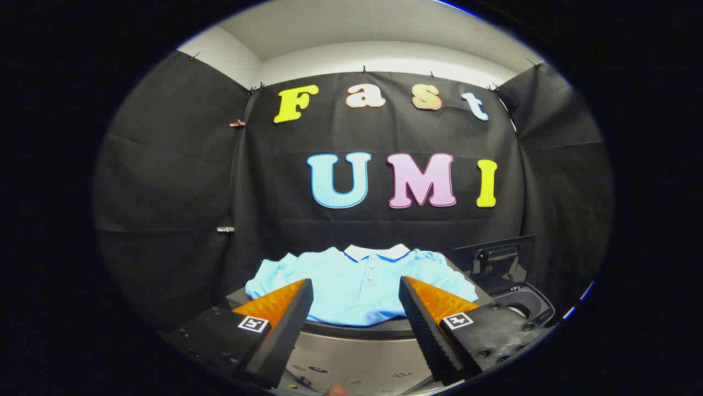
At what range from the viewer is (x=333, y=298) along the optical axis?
0.598 feet

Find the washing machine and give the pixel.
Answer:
(519, 305)

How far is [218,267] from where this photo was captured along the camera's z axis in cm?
69.4

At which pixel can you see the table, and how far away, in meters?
(357,330), 0.132 meters

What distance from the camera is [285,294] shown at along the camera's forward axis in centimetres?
10.8

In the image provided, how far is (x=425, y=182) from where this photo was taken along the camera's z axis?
867 mm

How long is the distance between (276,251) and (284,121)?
2.892 ft

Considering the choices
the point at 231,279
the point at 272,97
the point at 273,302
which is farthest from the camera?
the point at 272,97

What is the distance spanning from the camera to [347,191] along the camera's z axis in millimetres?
889

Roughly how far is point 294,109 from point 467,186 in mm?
1141

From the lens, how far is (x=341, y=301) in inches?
6.93

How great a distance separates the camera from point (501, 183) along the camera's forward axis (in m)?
0.816

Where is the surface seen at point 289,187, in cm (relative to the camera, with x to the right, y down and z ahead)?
(-36.0, -8.1, 90.7)

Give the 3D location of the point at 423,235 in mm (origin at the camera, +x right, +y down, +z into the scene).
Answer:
(356, 207, 875)

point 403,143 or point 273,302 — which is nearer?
point 273,302

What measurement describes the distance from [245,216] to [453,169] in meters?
1.188

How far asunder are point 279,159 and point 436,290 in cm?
100.0

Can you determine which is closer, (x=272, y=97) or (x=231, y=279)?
(x=231, y=279)

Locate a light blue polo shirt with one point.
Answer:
[360,289]

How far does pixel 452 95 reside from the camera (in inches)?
32.65
